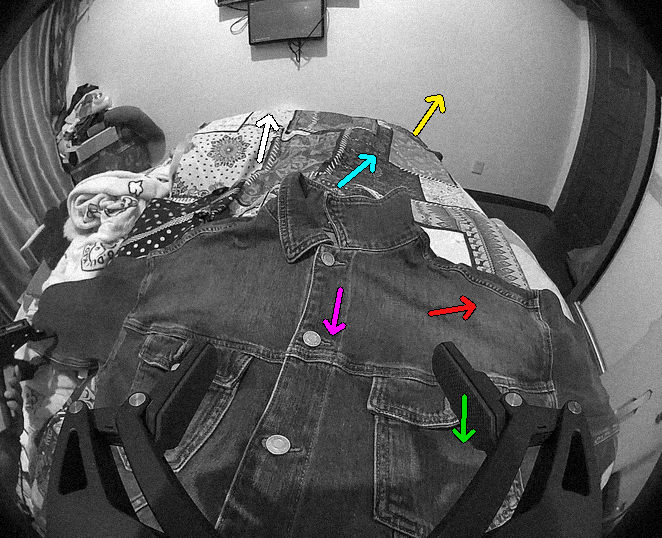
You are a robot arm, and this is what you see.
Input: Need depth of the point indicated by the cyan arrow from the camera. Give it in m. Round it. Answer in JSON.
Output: {"result_m": 0.55}
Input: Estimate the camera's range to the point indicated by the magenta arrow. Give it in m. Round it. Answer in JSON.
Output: {"result_m": 0.23}
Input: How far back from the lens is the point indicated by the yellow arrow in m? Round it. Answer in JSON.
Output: {"result_m": 1.13}
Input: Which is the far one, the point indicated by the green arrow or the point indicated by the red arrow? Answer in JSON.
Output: {"result": "point indicated by the red arrow"}
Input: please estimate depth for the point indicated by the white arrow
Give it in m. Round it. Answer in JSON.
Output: {"result_m": 0.65}
